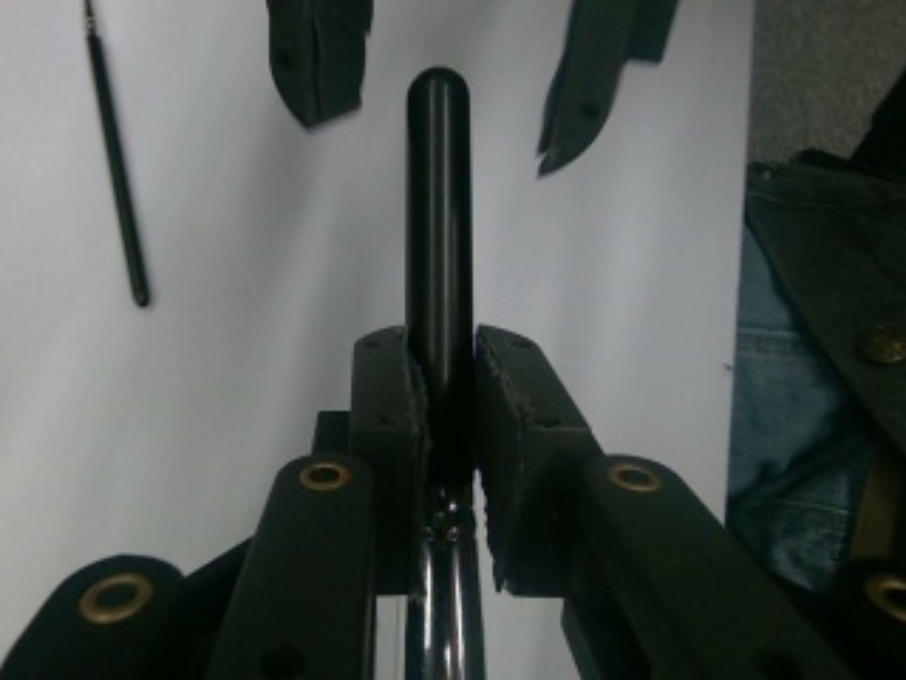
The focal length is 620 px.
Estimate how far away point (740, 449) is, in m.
0.279
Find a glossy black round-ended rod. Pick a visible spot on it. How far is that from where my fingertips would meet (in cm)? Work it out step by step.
Where the fingertips would meet: at (441, 381), depth ≈ 11.4 cm
Glossy black round-ended rod: at (440, 111), depth ≈ 9.2 cm
Forward = object depth - fingertip depth = 9.2 - 11.4 = -2.2 cm
Right of the fingertips ≈ -0.2 cm
Down from the fingertips ≈ -4.2 cm
Distance = √(forward² + right² + down²) = √((-2.2)² + (-0.2)² + (-4.2)²) = 4.7 cm
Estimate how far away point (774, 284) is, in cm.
26.9
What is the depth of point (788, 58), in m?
0.795
